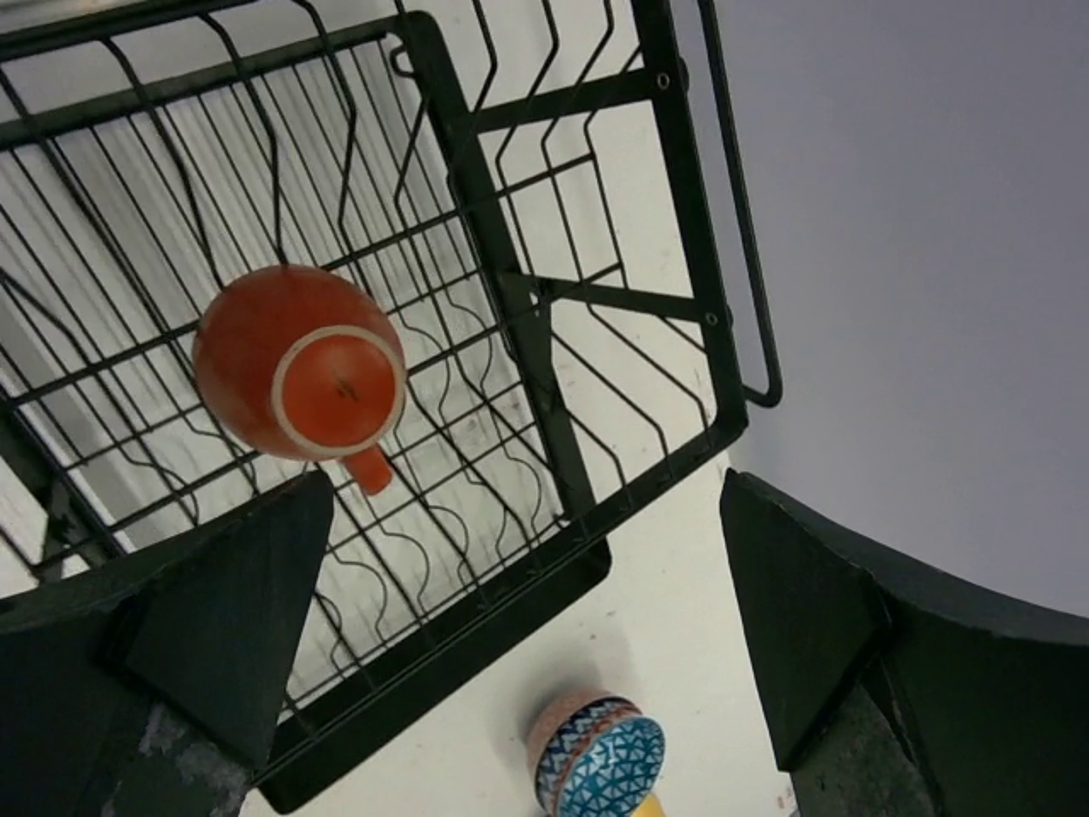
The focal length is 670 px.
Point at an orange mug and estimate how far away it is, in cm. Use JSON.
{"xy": [303, 365], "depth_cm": 18.3}
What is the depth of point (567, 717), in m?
0.562
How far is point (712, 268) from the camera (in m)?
0.267
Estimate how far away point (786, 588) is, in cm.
11.0
